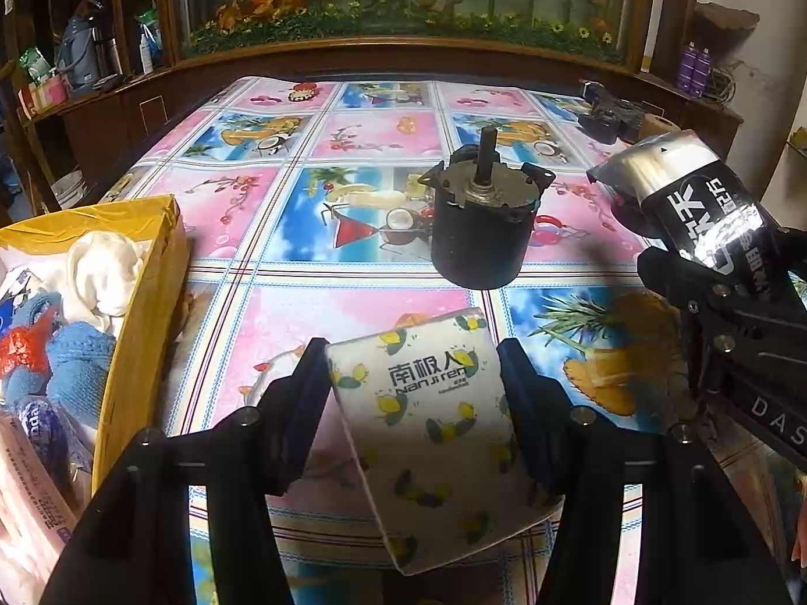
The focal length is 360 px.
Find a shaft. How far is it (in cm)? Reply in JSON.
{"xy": [485, 158], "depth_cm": 17.4}
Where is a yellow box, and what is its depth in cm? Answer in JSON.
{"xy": [142, 284], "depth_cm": 14.0}
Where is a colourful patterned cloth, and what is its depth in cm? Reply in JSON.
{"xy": [299, 209], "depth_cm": 26.3}
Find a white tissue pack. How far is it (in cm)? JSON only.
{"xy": [439, 436], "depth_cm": 8.8}
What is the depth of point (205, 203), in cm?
26.7
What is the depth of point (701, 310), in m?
0.095
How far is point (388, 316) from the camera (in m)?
0.191
